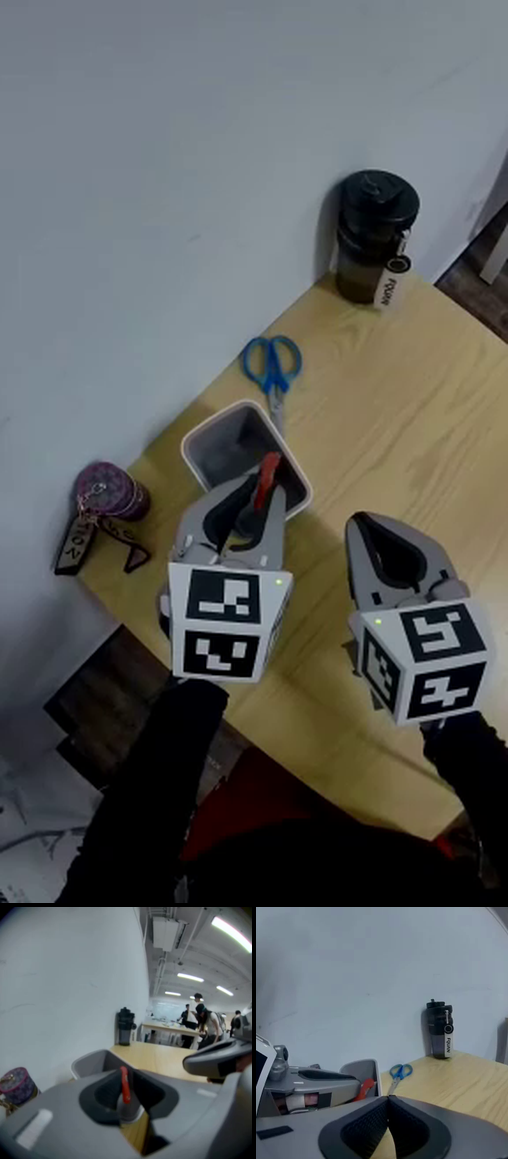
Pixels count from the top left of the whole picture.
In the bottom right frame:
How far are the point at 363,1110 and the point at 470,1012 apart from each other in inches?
24.69

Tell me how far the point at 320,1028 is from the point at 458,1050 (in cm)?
56.1

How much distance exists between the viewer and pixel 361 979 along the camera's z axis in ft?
0.961

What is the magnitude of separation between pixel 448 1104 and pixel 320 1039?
13.38 inches

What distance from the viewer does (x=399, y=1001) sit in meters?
0.333

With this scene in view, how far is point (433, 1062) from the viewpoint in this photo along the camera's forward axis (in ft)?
1.099

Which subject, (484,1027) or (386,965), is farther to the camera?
(484,1027)

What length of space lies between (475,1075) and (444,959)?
1.490 feet

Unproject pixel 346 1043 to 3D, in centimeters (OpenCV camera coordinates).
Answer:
(-10.1, 2.9, 30.0)

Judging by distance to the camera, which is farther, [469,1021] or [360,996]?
[469,1021]

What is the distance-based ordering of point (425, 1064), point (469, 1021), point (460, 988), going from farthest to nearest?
point (469, 1021)
point (460, 988)
point (425, 1064)

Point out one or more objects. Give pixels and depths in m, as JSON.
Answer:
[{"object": "black bottle", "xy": [439, 1029], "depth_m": 0.311}, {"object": "box", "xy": [363, 1072], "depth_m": 0.251}]

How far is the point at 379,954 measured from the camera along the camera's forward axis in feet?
0.979

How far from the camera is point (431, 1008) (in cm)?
32.0

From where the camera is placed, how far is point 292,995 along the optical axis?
0.794 feet

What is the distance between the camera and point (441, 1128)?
0.045 metres

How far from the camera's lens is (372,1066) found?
24.9 cm

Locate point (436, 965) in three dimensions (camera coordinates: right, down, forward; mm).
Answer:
(208, -271, 363)
